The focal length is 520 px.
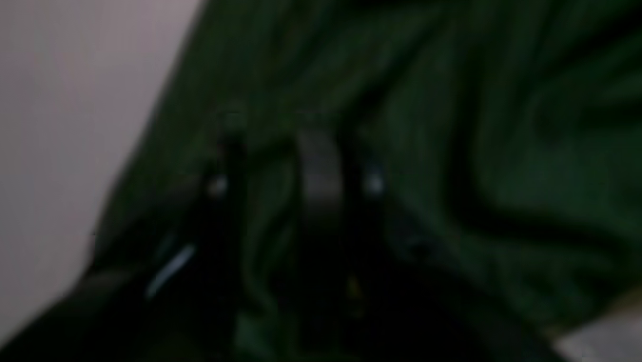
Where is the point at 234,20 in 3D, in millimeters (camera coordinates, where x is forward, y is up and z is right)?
(179, 54, -30)

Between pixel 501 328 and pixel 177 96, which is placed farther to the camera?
pixel 177 96

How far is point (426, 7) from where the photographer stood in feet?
0.584

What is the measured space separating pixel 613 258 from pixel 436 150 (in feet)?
0.197

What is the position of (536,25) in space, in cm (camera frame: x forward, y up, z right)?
(17.0, 4.8, 6.7)

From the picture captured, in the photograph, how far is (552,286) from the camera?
0.156 m

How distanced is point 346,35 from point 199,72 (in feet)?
0.168

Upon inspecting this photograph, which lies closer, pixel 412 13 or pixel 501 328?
pixel 501 328

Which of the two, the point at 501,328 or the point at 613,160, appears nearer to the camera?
the point at 501,328

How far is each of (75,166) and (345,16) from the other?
0.343 feet

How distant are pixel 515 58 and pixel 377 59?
4.3cm

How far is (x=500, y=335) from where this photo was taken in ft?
0.216

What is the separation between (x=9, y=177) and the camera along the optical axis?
173 mm

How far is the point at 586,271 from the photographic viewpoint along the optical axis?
0.510 feet

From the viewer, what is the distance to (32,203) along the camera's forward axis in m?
0.170

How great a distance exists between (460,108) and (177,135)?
0.303ft

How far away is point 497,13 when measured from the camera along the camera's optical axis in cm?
17.3

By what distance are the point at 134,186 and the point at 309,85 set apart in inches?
2.66

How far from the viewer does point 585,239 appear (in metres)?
0.156

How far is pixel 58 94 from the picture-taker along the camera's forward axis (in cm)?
17.9

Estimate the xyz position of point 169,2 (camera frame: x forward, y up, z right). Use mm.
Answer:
(185, 63, -54)
